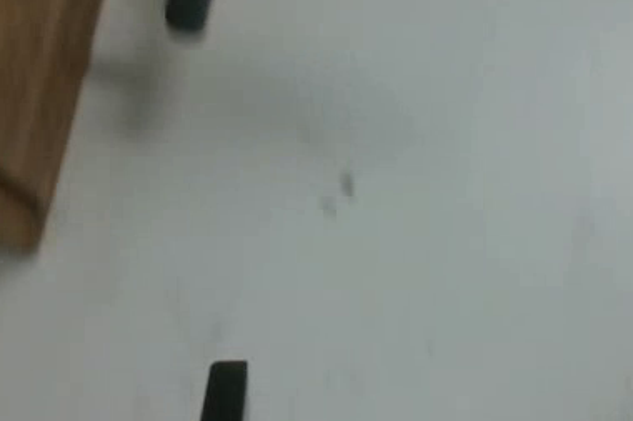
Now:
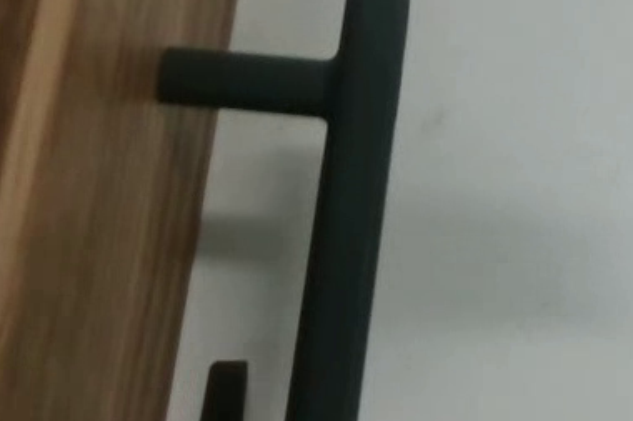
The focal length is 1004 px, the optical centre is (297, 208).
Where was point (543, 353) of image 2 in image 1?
out of view
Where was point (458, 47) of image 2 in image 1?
out of view
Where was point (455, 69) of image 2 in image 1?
out of view
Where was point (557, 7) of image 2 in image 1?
out of view
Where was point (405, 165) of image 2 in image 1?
out of view
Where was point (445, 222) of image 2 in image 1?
out of view
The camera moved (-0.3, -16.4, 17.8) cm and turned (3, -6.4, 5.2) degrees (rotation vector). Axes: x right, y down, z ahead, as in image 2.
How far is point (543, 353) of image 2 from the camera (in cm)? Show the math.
Match in image 1: out of view, so can't triangulate
Depth by eye ≈ 27.8 cm
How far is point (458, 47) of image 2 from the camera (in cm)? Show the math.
Match in image 1: out of view, so can't triangulate
Depth by eye ≈ 30.5 cm
